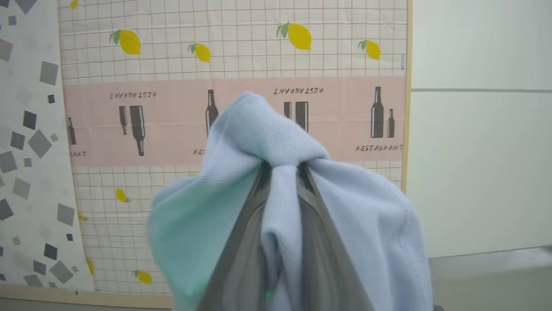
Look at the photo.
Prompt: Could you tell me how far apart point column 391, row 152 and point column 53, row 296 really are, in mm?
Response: 1540 millimeters

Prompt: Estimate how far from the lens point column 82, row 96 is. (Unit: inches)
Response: 28.2 inches

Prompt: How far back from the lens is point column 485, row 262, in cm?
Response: 102.2 centimeters

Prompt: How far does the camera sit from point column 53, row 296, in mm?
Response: 842 millimeters

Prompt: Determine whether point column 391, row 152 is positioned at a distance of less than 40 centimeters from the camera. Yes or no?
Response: no

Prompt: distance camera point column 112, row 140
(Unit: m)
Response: 0.742 meters

